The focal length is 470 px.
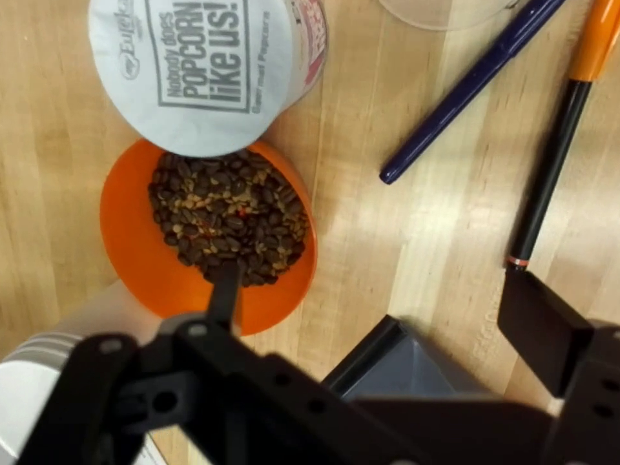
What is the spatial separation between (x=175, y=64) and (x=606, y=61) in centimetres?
18.7

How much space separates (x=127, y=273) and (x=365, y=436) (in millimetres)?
221

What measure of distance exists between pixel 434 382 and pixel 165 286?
171mm

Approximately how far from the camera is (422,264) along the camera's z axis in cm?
27.9

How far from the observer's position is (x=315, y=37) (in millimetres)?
207

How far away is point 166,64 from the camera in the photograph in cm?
17.7

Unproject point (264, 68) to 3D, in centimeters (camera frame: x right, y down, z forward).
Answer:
(-1.6, -5.8, 16.6)

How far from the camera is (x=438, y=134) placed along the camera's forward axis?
0.780 ft

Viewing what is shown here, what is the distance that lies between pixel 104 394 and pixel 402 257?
0.214 meters

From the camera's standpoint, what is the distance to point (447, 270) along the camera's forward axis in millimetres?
278

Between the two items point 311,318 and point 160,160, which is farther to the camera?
point 311,318

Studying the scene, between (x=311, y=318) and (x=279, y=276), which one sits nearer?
(x=279, y=276)

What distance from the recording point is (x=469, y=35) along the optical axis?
22.8 centimetres

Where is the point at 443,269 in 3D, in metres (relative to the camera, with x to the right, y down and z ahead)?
(0.077, 0.021, 0.278)

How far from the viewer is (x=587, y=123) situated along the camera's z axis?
0.233m

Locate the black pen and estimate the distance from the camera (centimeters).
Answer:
(550,161), 23.4 centimeters

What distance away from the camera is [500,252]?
10.51 inches

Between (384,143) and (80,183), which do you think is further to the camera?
(80,183)
